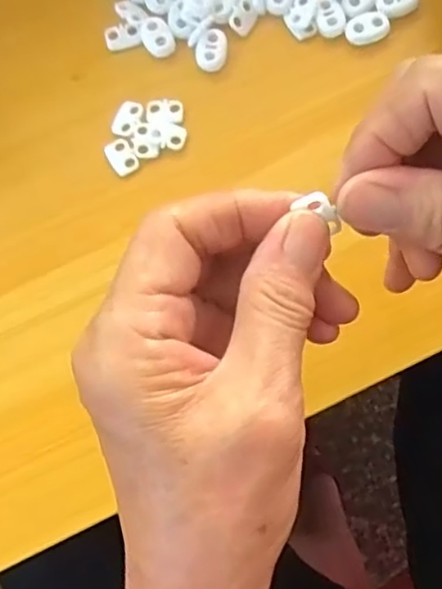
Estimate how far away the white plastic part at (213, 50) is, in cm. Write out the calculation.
Opposite edges: (211, 28), (211, 72)
Real size ≈ 2.3 cm
Size in the image = 72 - 28 = 44 px
Focal length ≈ 620 px
Depth = focal length × real size / size in the image = 620 × 2.3 / 44 = 32.4 cm
